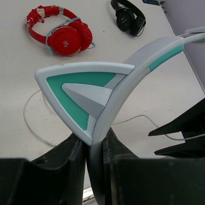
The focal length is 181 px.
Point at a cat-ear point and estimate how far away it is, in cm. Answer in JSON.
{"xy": [80, 88], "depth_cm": 9.5}
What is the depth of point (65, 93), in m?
0.095
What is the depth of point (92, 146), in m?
0.106
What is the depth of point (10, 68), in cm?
46.9
